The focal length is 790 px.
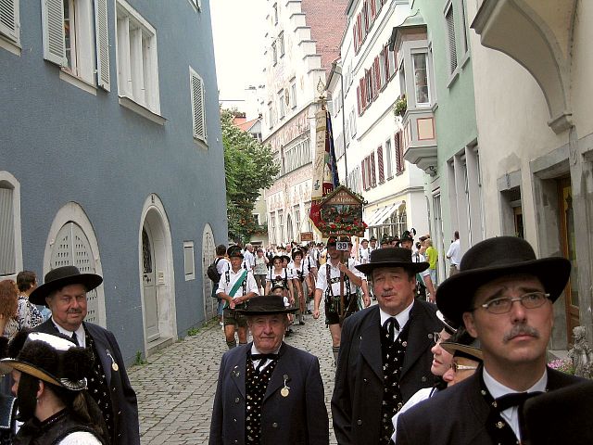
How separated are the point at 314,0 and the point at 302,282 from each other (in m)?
44.5

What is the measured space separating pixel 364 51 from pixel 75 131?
25.4 meters

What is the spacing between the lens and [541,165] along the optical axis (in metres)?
10.1

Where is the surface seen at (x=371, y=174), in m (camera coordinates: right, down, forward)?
(3.56, -2.28, 37.66)

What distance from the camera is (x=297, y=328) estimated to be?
722 inches

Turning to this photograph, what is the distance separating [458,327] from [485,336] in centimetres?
80

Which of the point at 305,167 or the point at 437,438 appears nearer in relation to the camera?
the point at 437,438

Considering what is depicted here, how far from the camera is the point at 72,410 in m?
3.23

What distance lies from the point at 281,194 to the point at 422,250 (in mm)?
50633

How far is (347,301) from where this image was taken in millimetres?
10953

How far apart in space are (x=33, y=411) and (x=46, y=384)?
12 cm

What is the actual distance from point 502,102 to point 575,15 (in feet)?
11.9

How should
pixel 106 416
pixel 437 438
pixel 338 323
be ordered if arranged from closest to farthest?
pixel 437 438
pixel 106 416
pixel 338 323

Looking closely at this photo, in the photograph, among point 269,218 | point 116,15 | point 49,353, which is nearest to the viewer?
point 49,353

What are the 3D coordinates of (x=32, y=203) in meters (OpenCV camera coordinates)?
(-3.29, -0.24, 9.82)

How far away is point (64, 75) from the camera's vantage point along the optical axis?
11.0m

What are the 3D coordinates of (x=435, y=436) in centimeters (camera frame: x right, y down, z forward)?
(39, 60, 221)

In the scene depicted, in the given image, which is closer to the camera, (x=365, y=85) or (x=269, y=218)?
(x=365, y=85)

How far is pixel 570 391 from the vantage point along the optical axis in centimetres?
162

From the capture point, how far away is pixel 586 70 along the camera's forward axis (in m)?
8.17

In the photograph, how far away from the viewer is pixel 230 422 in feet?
14.8

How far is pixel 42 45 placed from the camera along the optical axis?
10.3 metres

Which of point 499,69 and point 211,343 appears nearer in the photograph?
point 499,69
